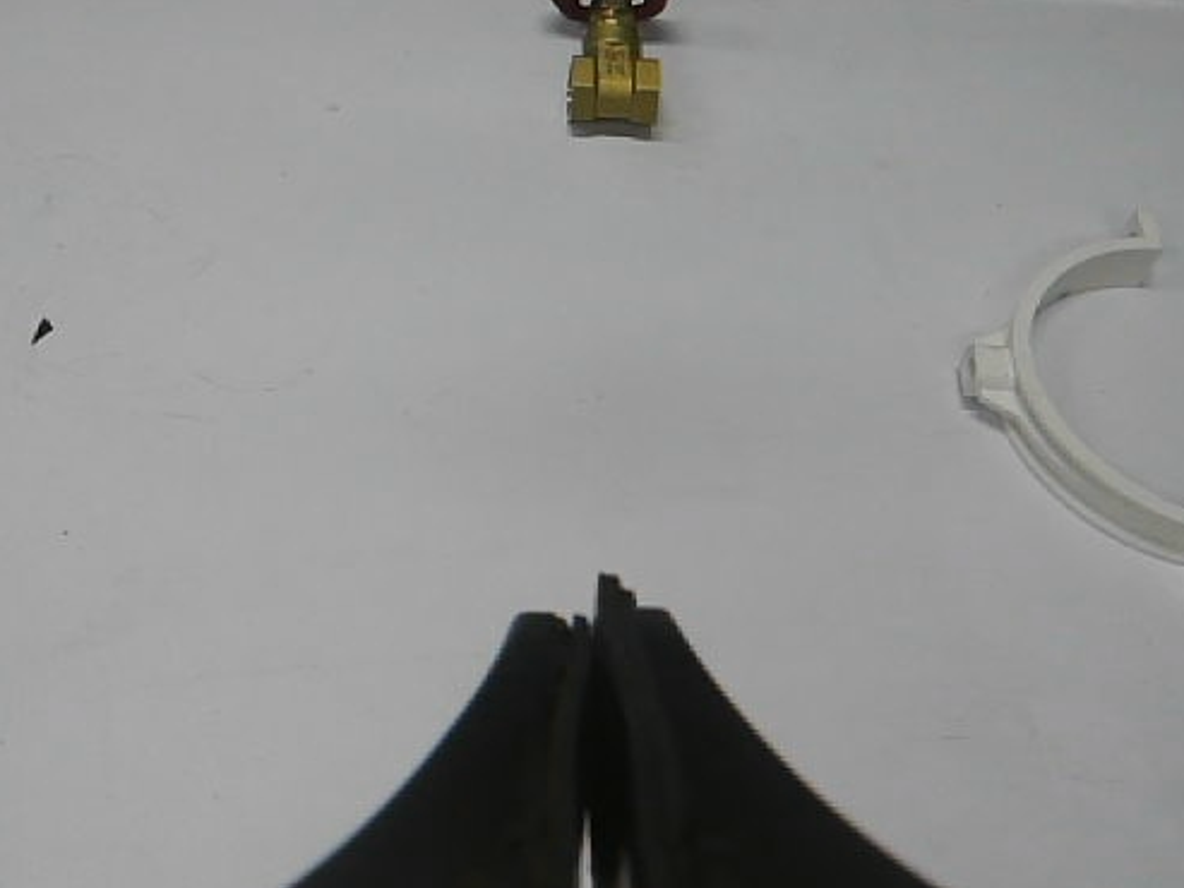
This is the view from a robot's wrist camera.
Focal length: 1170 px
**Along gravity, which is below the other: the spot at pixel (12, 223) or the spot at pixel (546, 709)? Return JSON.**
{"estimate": "spot at pixel (12, 223)"}

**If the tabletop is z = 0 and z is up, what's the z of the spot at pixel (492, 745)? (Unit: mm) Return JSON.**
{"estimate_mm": 216}

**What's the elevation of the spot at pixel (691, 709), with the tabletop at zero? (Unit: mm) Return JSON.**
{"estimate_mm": 214}

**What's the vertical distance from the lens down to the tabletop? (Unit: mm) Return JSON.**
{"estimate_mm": 309}

